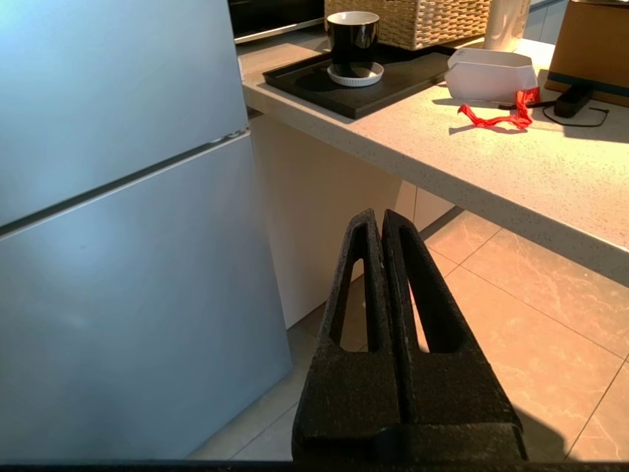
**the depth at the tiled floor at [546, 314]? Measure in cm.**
127.9 cm.

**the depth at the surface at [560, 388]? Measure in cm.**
110.5 cm.

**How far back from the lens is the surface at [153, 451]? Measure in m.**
0.973 m.

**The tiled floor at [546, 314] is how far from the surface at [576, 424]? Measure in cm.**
34.4 cm.

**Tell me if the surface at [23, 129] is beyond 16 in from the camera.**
Yes.

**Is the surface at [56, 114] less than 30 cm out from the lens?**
No.

